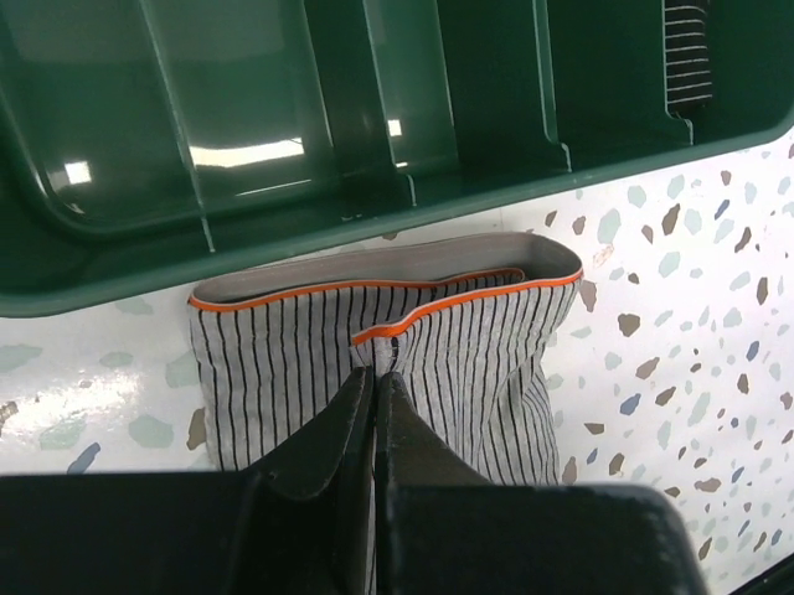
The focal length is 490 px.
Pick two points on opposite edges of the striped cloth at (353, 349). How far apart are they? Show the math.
True span ≈ 16.9 cm
Opposite edges: (193, 342), (538, 359)
Span in pixels = √((538 − 193)² + (359 − 342)²) = 345 px
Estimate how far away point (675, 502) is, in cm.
35.7
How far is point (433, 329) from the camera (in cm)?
21.1
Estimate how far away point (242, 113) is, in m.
0.193
